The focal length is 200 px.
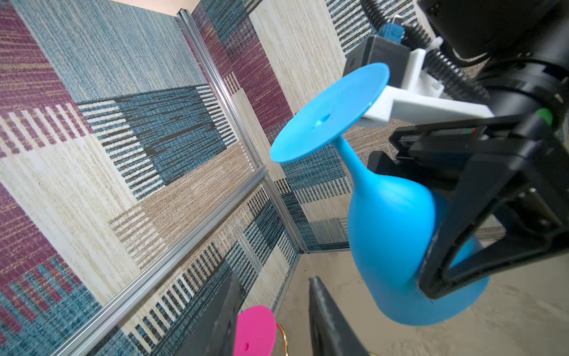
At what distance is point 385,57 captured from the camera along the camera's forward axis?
0.122 metres

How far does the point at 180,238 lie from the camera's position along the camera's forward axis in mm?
493

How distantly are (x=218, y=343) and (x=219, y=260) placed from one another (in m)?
0.568

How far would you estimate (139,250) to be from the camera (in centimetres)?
41.5

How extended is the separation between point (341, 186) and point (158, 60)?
2.208 feet

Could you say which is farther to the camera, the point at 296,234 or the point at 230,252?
the point at 296,234

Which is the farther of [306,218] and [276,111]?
[306,218]

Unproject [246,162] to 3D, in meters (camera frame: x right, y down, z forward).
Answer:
(-0.149, -0.055, 0.763)

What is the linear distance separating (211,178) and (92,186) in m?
0.284

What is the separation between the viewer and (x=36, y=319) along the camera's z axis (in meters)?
0.284

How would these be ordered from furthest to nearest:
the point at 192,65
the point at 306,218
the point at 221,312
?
the point at 306,218 > the point at 192,65 > the point at 221,312

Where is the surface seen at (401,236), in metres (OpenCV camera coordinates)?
(0.071, 0.033, 0.127)

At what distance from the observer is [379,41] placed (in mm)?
120

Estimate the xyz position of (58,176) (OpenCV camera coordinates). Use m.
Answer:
(-0.397, -0.002, 0.327)

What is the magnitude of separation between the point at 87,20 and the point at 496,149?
2.283 feet

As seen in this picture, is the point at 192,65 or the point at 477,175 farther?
the point at 192,65

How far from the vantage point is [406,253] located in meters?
0.128

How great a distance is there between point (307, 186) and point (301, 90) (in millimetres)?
325

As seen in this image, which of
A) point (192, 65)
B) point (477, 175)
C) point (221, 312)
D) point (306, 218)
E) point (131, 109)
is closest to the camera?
point (221, 312)

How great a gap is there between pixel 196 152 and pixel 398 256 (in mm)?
576

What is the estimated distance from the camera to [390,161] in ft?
0.643

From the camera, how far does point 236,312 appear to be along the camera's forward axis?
0.294 ft

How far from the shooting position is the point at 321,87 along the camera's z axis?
23.31 inches
